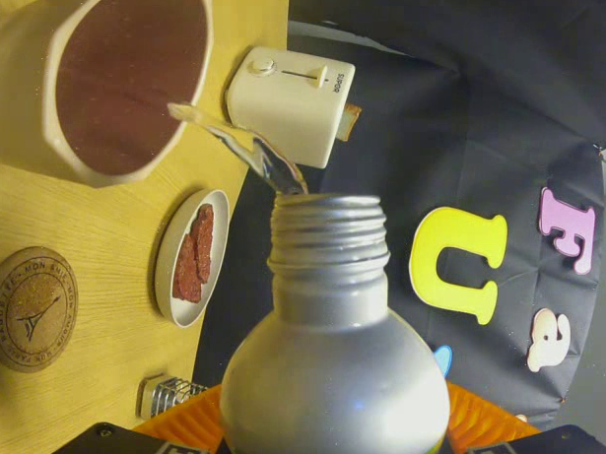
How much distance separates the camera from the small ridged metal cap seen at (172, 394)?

12.9 in.

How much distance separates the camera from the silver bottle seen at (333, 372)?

2.7 in.

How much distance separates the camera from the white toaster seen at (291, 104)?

15.4 in.

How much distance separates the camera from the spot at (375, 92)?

34.3 in.

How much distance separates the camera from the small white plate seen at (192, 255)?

16.2 in.

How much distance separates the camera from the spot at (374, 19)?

31.0 in.

